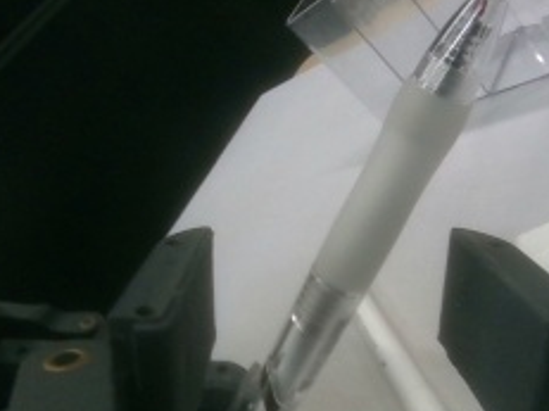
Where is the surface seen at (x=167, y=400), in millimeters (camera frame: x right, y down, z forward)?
(-15, 28, 73)

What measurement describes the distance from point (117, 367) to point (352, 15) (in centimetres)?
26.4

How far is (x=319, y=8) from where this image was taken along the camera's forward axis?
298 millimetres

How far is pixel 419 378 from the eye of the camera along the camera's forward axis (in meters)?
0.189

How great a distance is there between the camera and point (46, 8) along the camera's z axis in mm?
1354

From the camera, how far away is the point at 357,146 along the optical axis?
15.16 inches

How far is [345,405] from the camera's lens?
0.726 feet

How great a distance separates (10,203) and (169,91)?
51.8cm

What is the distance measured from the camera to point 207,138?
152.0 cm

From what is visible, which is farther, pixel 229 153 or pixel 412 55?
pixel 229 153

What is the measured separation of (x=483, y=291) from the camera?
8.5cm

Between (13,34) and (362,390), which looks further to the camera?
(13,34)

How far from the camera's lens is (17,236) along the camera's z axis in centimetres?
125.9

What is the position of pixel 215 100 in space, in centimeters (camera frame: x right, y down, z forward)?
(-17.4, -30.6, 154.2)

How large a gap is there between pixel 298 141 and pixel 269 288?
186 mm

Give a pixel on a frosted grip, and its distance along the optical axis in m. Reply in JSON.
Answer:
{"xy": [386, 195], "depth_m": 0.093}

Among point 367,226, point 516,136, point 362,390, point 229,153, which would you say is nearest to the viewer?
point 367,226

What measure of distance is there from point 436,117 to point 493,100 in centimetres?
22.9
